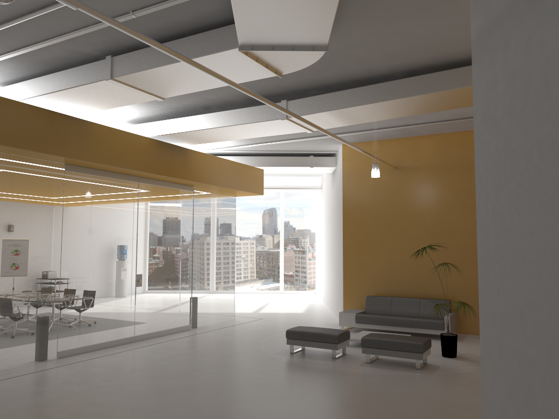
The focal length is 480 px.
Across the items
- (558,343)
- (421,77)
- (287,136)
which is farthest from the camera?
(287,136)

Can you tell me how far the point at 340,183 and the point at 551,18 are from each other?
9.65 meters

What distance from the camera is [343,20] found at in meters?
5.65

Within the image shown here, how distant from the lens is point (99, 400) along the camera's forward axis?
5854 mm

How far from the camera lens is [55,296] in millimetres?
8071

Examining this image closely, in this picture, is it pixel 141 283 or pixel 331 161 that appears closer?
pixel 141 283

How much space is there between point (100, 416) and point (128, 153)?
4961 millimetres

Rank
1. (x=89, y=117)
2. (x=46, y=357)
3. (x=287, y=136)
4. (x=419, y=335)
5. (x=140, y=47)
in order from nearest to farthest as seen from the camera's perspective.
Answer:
(x=140, y=47) → (x=46, y=357) → (x=89, y=117) → (x=419, y=335) → (x=287, y=136)

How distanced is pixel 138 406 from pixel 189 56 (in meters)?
4.18

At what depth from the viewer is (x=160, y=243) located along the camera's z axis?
10.3 metres

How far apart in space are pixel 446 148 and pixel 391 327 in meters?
4.22

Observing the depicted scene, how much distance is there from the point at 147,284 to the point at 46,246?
2427mm

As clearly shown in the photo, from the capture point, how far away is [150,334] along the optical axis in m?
9.91

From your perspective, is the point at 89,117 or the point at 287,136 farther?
the point at 287,136

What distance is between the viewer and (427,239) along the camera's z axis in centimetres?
1108

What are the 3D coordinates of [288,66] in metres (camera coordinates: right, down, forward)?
(0.11, -1.78, 6.04)

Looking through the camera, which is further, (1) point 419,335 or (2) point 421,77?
(1) point 419,335

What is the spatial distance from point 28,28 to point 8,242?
3288mm

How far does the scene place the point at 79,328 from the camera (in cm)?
846

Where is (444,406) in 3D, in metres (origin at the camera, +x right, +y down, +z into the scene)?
(1.93, 2.32, 5.68)

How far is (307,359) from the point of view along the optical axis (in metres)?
8.10

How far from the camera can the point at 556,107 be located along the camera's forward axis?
2908mm

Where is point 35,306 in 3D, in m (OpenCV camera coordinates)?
(-3.90, 1.56, 7.75)
